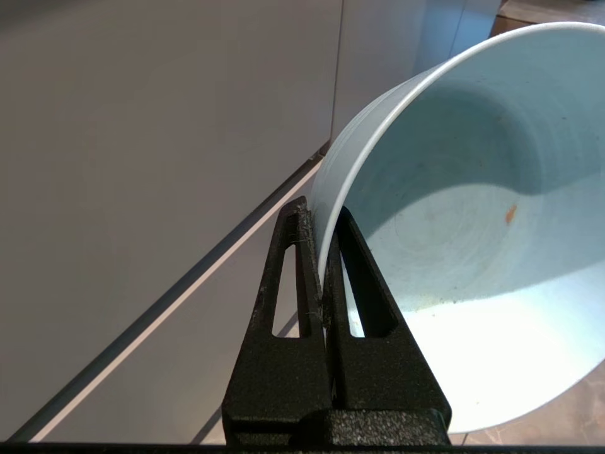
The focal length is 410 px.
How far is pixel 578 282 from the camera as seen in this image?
21.3 cm

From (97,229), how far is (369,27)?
405 mm

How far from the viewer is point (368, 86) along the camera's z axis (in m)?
0.592

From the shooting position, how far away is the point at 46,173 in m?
0.237

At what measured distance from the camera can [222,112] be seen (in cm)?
34.8

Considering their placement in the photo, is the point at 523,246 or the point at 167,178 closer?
the point at 523,246

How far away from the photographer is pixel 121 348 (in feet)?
1.203

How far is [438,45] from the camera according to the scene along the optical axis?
2.585 ft

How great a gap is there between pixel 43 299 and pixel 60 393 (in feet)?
0.324

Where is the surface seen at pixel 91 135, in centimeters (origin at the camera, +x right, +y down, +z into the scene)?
(-13.3, -5.7, 25.2)

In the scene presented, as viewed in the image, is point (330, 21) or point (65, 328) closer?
point (65, 328)

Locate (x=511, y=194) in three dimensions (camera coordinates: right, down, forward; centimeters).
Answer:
(11.0, -1.7, 22.6)

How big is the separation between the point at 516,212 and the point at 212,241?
0.279 m

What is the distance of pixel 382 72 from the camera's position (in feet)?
2.015

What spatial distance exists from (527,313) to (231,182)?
0.276m

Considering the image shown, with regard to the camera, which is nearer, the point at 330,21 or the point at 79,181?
the point at 79,181

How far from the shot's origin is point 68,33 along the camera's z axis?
0.216 meters

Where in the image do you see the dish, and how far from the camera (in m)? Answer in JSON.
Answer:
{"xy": [504, 221], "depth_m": 0.230}
